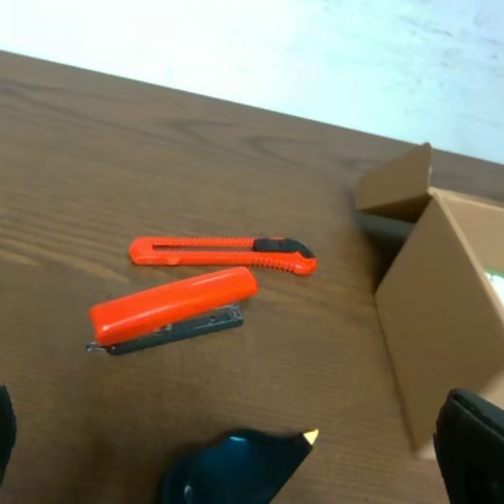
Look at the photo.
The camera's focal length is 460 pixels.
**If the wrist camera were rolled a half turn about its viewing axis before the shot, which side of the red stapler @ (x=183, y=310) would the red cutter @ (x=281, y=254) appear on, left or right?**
left

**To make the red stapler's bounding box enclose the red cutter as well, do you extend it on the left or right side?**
right

